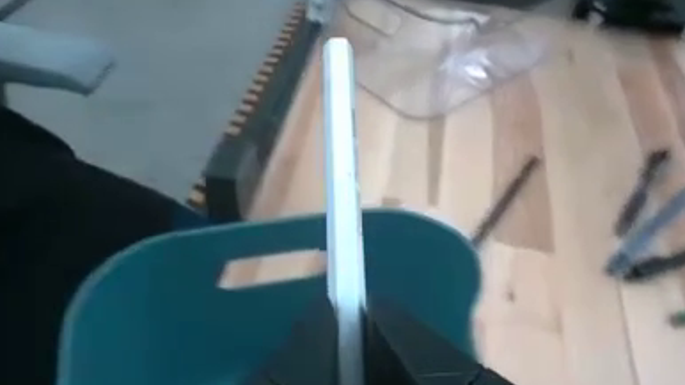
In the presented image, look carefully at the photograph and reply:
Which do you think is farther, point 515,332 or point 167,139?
point 167,139

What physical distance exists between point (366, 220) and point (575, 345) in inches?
7.67

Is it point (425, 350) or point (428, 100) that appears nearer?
point (425, 350)

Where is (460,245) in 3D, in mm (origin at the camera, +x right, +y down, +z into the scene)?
(56, 26, 280)

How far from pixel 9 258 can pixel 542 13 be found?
0.644m

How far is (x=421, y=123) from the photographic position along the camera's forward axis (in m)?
0.554

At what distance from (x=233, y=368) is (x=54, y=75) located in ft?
1.997

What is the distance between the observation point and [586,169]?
20.72 inches

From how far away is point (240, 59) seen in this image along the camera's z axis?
2.290m

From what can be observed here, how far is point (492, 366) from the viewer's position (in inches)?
14.53

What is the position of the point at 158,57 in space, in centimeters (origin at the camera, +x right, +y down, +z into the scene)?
(-73.2, -53.5, 225.5)

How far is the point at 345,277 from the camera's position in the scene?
0.112m

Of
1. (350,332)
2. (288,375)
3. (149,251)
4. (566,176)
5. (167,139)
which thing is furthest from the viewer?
(167,139)

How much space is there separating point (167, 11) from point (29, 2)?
2.088 feet

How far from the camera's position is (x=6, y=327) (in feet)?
1.901

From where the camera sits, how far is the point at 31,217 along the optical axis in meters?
0.658

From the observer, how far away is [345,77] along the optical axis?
0.477 feet

